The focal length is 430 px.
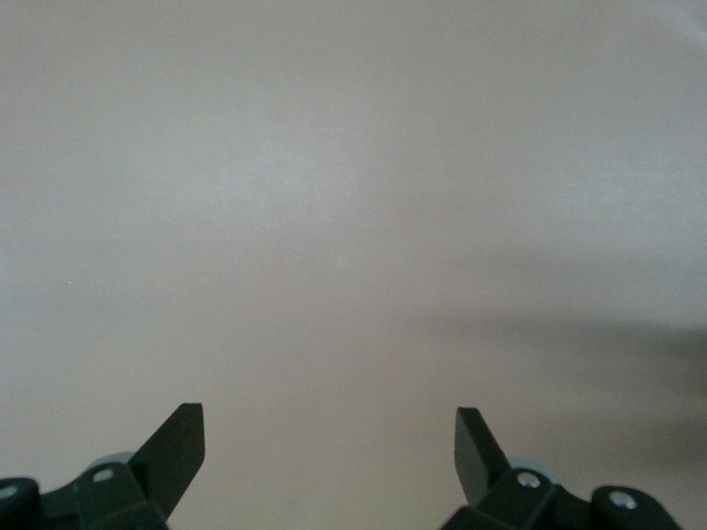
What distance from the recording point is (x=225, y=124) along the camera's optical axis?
24.28 inches

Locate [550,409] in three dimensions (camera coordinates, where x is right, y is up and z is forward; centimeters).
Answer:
(28.3, -20.3, 62.1)

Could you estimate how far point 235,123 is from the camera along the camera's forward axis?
0.61 m

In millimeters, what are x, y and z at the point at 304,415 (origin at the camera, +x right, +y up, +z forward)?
(-81, -225, 657)

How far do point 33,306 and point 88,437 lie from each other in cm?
23.1

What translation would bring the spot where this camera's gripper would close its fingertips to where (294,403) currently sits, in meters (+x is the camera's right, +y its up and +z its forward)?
(-0.086, -0.143, 0.492)

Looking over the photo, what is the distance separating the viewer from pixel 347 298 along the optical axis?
63.0 centimetres

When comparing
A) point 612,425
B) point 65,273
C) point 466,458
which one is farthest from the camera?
point 65,273

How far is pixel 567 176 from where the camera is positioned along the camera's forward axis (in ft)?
1.91

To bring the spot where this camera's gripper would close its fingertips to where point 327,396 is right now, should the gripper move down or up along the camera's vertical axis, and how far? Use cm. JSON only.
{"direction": "down", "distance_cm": 13.1}

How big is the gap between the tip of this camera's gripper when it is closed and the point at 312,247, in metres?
0.47

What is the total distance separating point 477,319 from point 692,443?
352 millimetres

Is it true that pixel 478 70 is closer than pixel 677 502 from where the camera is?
Yes

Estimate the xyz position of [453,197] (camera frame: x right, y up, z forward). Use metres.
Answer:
(0.135, 0.102, 0.600)

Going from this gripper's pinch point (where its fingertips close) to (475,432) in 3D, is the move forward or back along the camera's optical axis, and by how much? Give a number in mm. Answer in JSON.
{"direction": "back", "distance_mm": 35}

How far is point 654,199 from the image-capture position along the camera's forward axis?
0.57 m

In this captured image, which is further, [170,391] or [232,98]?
[170,391]

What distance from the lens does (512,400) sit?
0.62 metres

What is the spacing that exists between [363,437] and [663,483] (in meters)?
0.44

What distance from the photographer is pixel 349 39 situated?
0.59 metres

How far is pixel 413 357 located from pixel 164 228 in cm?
42.1

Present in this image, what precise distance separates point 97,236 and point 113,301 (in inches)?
4.07

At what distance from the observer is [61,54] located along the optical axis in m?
0.63

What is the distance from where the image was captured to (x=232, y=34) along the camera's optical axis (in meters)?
0.60

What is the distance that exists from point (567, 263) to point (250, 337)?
473 mm

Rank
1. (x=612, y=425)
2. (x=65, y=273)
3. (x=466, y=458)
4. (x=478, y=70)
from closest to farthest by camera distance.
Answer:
(x=466, y=458) < (x=478, y=70) < (x=612, y=425) < (x=65, y=273)
